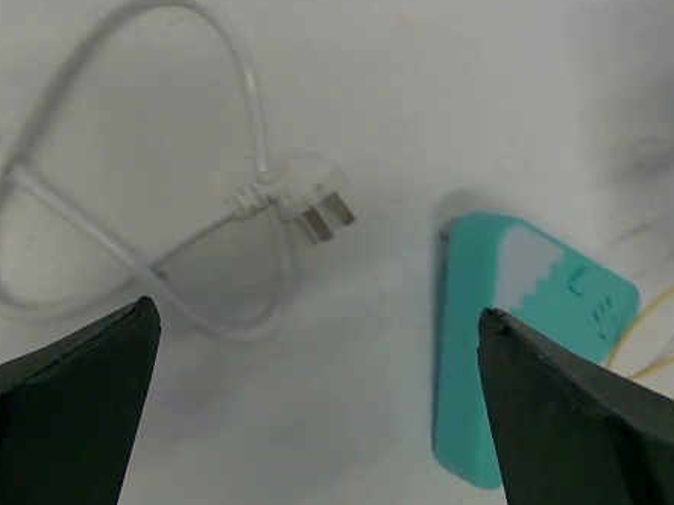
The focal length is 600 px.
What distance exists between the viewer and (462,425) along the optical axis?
0.951ft

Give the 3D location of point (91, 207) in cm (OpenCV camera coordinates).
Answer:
(-9.9, -1.8, 23.9)

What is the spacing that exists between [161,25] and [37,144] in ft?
0.24

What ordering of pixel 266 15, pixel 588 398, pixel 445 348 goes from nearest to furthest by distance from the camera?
pixel 588 398, pixel 266 15, pixel 445 348

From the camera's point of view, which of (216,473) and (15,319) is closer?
(15,319)

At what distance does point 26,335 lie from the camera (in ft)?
0.75

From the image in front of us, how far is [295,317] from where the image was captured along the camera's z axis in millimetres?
278

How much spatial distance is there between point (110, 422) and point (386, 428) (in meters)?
0.20

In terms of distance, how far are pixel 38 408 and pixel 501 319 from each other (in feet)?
0.31

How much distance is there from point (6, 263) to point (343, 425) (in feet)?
0.54

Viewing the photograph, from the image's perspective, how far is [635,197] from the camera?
0.39m

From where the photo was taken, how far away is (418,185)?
1.020 ft

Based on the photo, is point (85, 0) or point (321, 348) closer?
point (85, 0)

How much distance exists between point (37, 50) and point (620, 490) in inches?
9.63

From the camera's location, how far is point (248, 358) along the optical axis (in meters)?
0.27

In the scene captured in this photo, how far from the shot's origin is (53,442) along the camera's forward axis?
0.320 ft

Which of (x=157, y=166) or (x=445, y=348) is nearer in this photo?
(x=157, y=166)

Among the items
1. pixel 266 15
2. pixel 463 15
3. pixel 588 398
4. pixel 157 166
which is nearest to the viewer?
pixel 588 398

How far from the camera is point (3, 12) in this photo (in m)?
0.23

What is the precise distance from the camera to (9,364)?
102mm

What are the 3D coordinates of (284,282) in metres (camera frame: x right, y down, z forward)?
(-0.024, 0.014, 0.275)

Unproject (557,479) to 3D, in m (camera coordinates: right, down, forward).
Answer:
(0.036, 0.037, 0.096)

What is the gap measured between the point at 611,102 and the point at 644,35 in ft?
0.20
